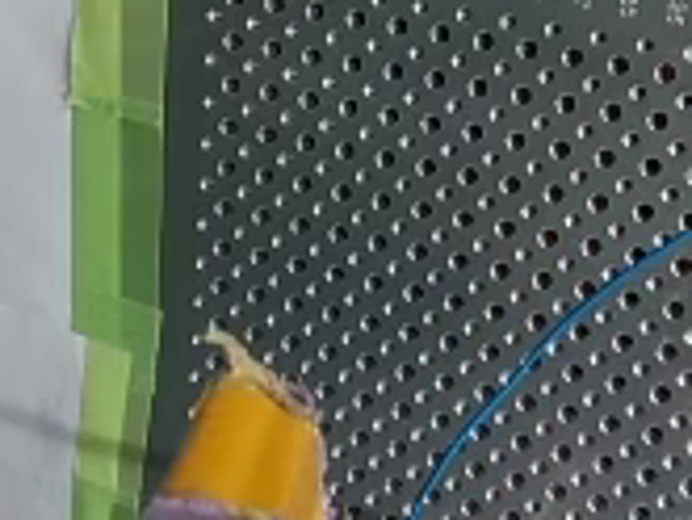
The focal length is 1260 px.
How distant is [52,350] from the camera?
68.5cm

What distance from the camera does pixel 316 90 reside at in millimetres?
574

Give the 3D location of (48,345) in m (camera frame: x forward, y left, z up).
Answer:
(0.685, 0.153, -0.044)

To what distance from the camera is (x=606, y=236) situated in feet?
1.746

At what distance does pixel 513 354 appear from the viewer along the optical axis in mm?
567

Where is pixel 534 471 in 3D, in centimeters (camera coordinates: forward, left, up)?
(57.9, -8.7, -9.8)

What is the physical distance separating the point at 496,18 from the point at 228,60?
13.3cm

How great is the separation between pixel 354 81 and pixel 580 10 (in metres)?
0.109

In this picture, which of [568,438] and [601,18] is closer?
[601,18]

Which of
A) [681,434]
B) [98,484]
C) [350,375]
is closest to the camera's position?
[681,434]

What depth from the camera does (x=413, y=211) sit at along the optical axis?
56.9 cm

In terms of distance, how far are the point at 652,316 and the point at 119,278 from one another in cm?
27.0

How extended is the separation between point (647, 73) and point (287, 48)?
166 millimetres

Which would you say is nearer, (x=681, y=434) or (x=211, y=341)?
(x=681, y=434)

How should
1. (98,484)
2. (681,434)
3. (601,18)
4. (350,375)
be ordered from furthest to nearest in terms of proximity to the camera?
(98,484)
(350,375)
(681,434)
(601,18)

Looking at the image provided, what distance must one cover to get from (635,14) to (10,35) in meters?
0.311

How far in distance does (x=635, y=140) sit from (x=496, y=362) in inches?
4.82

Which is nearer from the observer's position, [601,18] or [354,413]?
[601,18]

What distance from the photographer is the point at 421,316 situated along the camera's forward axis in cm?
58.2

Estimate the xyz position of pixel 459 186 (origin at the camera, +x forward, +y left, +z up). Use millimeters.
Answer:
(556, -50, 32)

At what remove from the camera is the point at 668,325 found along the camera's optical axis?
1.741ft

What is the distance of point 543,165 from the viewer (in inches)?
21.11

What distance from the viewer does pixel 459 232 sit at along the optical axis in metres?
0.562
